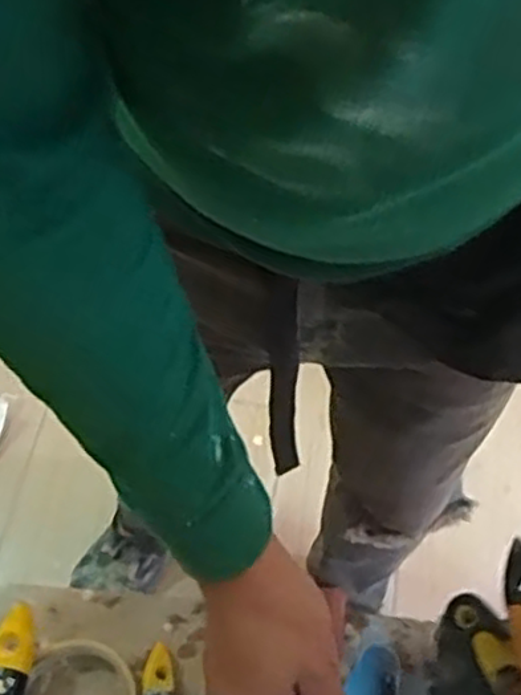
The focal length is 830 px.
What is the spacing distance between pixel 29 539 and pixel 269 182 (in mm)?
991

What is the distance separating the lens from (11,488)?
128.1 cm

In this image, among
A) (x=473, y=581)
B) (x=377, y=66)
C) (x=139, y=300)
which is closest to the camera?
(x=377, y=66)

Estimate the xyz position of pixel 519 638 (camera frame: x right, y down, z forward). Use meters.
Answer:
(0.142, 0.159, 0.440)

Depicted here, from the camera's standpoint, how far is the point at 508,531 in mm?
1204

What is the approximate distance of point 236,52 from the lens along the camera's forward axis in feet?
0.92

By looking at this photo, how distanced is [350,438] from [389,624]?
0.802ft

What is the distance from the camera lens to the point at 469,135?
0.30 m

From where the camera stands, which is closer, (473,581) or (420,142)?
(420,142)

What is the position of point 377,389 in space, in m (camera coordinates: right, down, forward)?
(0.091, 0.033, 0.646)

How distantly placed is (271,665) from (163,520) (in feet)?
0.32

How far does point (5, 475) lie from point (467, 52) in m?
1.17

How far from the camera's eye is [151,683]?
21.14 inches

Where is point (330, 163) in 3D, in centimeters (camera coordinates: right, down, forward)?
(2.6, -6.7, 31.7)

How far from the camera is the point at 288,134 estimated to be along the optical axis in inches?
12.16

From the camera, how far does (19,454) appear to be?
1308 mm

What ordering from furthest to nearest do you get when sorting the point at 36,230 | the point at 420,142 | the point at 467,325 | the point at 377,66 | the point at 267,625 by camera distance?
the point at 467,325
the point at 267,625
the point at 36,230
the point at 420,142
the point at 377,66

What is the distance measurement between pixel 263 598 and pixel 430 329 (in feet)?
0.63

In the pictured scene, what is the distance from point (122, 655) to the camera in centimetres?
56.5

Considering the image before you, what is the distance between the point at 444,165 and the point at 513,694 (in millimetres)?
301

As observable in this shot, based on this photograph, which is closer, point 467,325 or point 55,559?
point 467,325

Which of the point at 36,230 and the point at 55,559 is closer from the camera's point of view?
the point at 36,230

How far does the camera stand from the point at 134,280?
38.1 cm
